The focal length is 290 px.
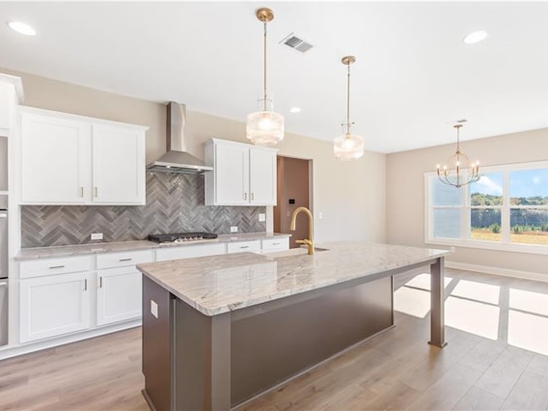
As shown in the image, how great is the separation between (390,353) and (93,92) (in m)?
4.24

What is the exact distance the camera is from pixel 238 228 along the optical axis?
471 cm

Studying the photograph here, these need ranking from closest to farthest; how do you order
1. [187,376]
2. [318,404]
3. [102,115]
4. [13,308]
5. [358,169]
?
[187,376]
[318,404]
[13,308]
[102,115]
[358,169]

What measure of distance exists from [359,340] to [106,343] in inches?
97.8

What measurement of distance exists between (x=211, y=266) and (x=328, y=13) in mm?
1996

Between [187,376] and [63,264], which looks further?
[63,264]

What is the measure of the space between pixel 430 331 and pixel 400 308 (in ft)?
2.98

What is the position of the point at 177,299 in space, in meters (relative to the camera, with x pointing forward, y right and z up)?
(1.62, -0.54, -0.52)

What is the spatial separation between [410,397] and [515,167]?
5.35 m

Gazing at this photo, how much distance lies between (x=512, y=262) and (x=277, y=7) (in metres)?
6.17

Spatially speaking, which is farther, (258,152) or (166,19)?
(258,152)

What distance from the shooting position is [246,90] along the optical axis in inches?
138

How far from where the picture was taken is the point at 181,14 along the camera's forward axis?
2124mm

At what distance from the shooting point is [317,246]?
302 cm

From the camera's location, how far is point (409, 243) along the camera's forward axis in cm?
710

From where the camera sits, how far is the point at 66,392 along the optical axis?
2.11m

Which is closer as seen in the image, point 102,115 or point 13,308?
point 13,308

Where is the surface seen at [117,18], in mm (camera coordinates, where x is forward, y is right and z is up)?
(2152, -1162, 1385)

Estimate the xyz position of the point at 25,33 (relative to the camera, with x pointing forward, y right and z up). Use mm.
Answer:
(2342, -2009, 1394)

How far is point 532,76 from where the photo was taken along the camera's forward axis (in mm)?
3129

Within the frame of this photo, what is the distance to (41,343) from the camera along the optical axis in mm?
2726

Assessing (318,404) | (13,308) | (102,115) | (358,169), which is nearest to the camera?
(318,404)

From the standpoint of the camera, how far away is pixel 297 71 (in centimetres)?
302
